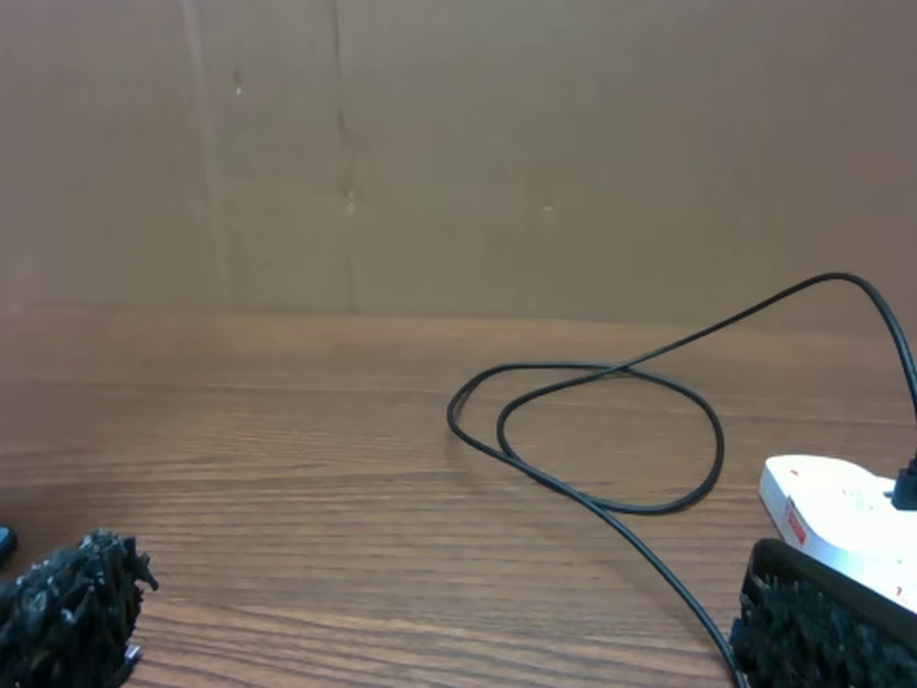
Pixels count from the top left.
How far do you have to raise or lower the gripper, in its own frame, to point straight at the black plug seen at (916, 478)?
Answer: down by 10.0 centimetres
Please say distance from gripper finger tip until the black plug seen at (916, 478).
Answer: 28.2 centimetres
